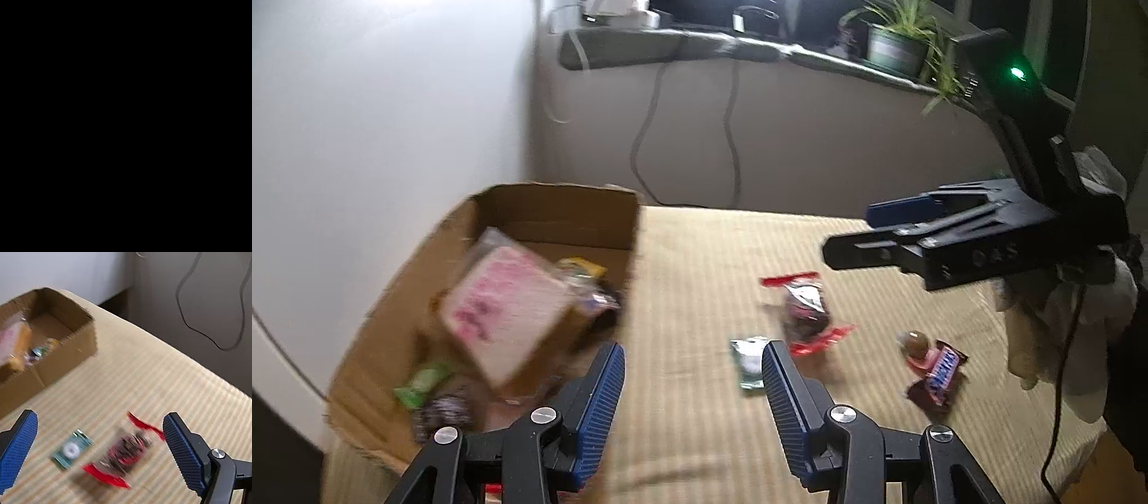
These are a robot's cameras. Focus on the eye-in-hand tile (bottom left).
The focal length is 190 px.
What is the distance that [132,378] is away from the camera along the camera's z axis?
26.4 centimetres

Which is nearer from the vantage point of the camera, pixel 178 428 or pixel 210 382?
pixel 178 428

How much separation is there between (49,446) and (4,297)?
0.330 m

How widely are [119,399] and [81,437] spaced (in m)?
0.069

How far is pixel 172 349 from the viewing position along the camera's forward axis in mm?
298

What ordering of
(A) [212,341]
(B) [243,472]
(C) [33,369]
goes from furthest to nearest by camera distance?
1. (A) [212,341]
2. (C) [33,369]
3. (B) [243,472]

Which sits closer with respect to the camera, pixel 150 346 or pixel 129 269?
pixel 150 346

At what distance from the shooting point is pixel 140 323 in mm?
750

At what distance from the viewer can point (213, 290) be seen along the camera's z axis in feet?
1.468

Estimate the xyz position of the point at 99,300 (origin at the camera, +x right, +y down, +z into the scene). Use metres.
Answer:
(-0.080, -0.249, 0.576)

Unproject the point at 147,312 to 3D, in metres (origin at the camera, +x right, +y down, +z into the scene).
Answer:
(0.085, -0.238, 0.679)

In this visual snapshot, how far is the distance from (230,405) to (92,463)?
19.7 cm

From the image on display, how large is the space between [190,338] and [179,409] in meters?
0.430

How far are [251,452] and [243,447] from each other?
1.6cm

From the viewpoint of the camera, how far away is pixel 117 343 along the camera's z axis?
30.2cm

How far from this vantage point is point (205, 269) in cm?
42.2

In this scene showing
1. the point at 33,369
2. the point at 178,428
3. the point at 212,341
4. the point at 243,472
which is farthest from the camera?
the point at 212,341

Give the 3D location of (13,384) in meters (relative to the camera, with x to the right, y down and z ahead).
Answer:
(-0.127, 0.009, 0.190)

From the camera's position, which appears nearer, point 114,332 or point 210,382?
point 210,382

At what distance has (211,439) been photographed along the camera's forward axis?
216 millimetres

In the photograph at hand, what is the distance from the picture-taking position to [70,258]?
0.397 meters

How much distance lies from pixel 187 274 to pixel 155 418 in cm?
43.0

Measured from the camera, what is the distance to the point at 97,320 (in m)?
0.336
